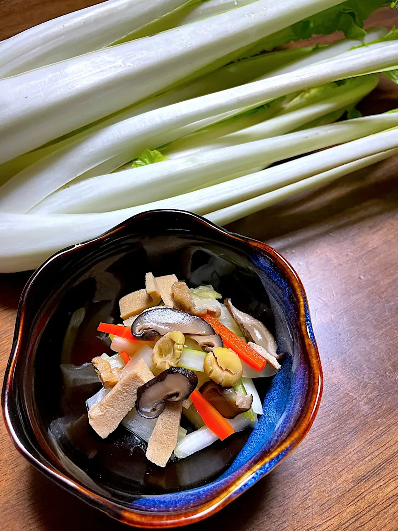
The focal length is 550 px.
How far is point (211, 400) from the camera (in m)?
0.230
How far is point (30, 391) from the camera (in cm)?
22.3
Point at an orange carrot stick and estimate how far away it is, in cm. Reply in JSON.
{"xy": [237, 344], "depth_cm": 24.1}
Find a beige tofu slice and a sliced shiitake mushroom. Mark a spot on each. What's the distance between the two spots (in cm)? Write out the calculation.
Beige tofu slice: at (119, 398), depth ≈ 22.9 cm
Sliced shiitake mushroom: at (168, 323), depth ≈ 23.8 cm
Offset in the image plane ≈ 3.6 cm
Depth offset = 23.8 − 22.9 = 0.9 cm
Distance = √(offset in the image plane² + depth offset²) = √(3.6² + 0.9²) = 3.7 cm
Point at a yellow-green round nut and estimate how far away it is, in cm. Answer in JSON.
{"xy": [168, 350], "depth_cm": 22.9}
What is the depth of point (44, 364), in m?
0.236
